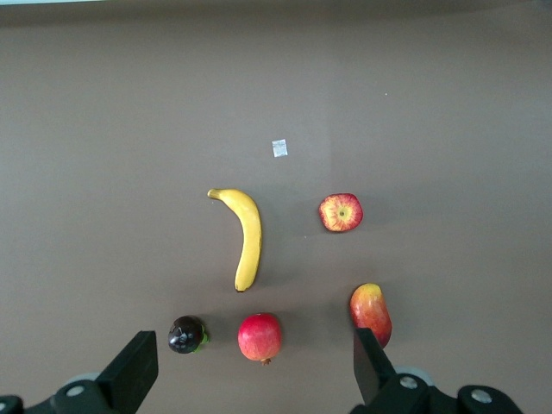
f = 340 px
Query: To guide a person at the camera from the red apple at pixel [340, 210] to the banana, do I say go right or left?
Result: left
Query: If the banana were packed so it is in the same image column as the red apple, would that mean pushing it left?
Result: no
